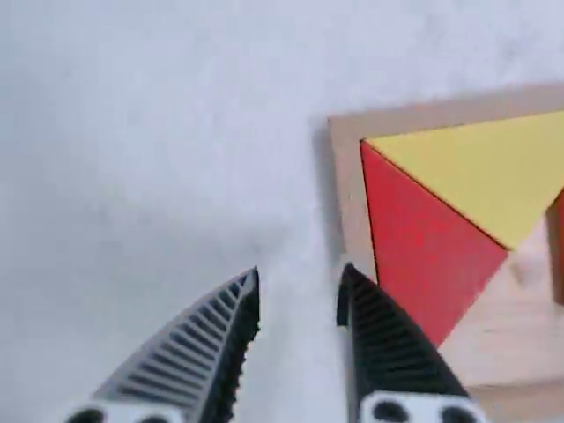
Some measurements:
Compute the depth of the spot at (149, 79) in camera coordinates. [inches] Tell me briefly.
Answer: 5.9 inches or so.
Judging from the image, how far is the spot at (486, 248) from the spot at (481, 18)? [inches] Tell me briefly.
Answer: It comes to 3.3 inches.
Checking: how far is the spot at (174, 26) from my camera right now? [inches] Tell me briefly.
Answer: Estimated at 5.8 inches.
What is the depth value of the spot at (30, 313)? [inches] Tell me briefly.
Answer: Roughly 6.2 inches from the viewpoint.
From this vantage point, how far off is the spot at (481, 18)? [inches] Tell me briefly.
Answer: Looks like 5.8 inches.
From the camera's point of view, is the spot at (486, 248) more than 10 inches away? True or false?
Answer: false
